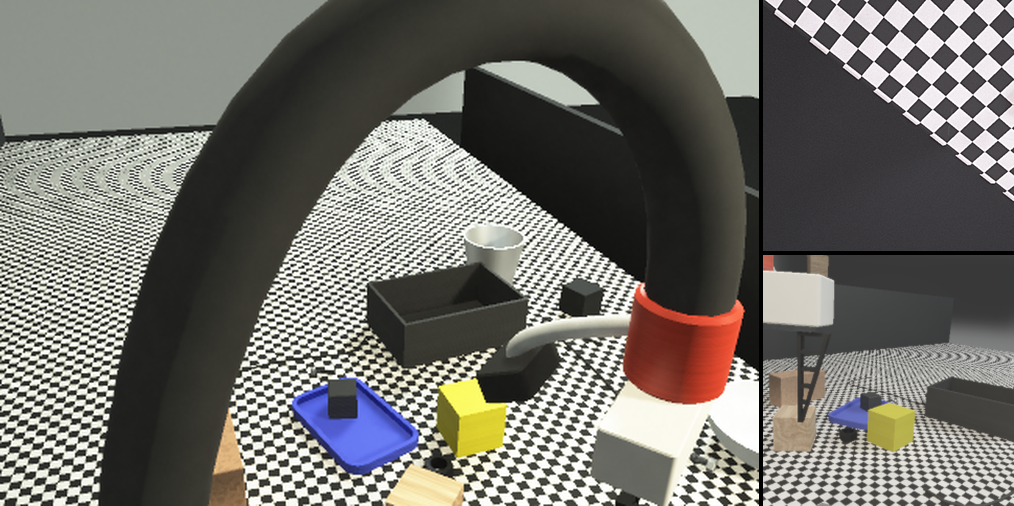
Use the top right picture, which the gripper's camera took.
Straight-line distance, pixel (944,97) to pixel (1006,161)? Use cm.
5.9 centimetres
Of pixel (944,97) and pixel (994,203), which is a longer way from the camera?
pixel (994,203)
Measure the straight-line distance from pixel (836,74) to pixel (960,114). Use cm.
84.9 centimetres
What's the range from the camera to pixel (1006,161)? Use cm.
22.1 centimetres
Camera distance of pixel (962,40)? Use cm.
18.8 centimetres
